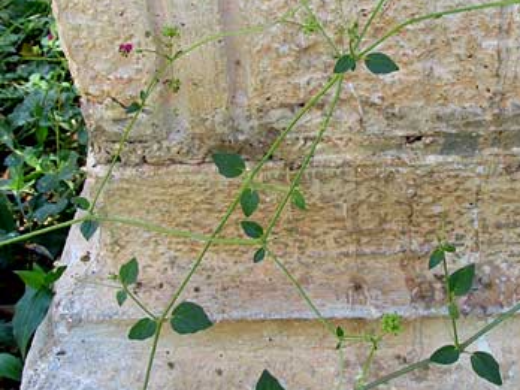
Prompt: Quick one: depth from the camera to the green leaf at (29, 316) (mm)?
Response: 840

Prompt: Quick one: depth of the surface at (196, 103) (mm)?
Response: 769

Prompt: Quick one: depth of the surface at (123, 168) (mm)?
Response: 792

